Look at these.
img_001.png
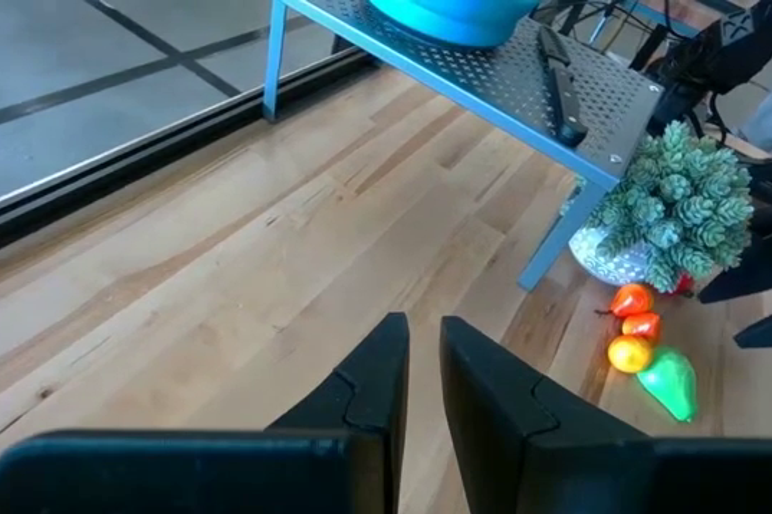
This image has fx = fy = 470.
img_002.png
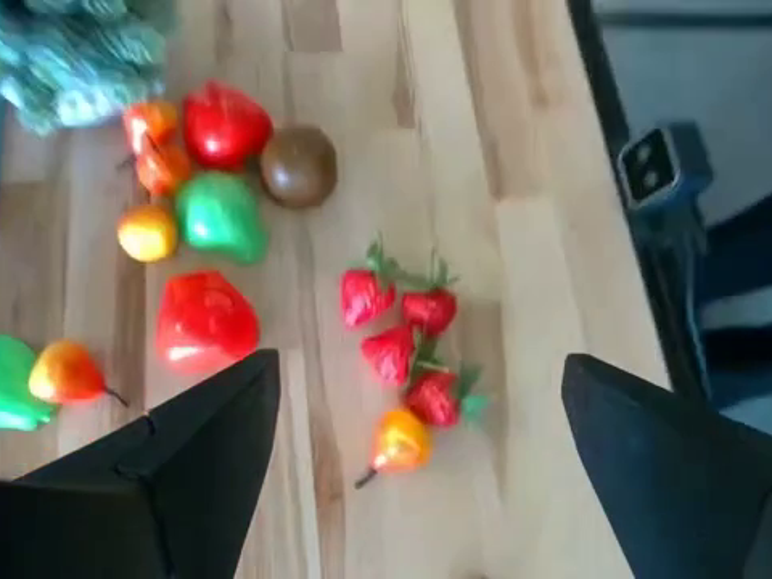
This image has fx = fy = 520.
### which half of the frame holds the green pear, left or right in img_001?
Right

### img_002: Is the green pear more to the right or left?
Left

